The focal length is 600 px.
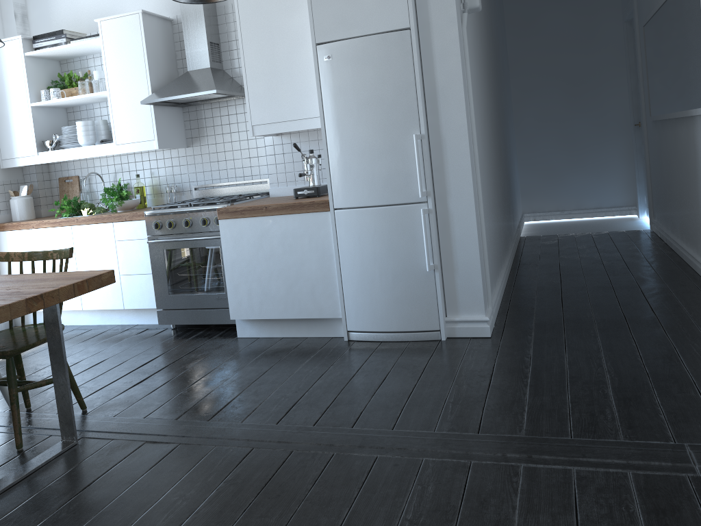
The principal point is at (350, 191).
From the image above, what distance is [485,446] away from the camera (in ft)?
7.34

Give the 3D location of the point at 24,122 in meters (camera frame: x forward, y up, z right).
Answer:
(4.93, 0.56, -2.66)

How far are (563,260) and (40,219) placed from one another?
447 centimetres

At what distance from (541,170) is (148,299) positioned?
5372 mm

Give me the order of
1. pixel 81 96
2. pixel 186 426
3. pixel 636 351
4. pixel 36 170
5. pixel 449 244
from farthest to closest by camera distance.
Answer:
pixel 36 170 → pixel 81 96 → pixel 449 244 → pixel 636 351 → pixel 186 426

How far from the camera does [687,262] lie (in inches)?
186

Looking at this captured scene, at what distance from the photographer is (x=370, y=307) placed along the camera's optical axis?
362 cm

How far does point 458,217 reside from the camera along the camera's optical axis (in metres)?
3.49

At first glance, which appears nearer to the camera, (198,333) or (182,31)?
(198,333)

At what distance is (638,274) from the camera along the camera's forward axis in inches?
179

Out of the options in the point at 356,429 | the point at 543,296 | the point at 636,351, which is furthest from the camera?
the point at 543,296

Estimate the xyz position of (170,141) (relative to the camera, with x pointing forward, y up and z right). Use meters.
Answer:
(4.71, 0.39, -1.40)

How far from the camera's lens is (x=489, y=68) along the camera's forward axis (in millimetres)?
5148

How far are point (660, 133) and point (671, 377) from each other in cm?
346

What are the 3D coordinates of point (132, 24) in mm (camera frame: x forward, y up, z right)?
(4527, 1247, -1637)

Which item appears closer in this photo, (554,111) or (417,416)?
(417,416)

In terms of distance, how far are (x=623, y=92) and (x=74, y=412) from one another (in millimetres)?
6989

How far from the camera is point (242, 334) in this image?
4.02m

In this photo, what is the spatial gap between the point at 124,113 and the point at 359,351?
8.54 ft

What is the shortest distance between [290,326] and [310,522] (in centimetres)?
203

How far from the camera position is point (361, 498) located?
1.99m

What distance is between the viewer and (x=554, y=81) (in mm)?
7775

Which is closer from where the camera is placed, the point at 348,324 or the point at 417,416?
the point at 417,416
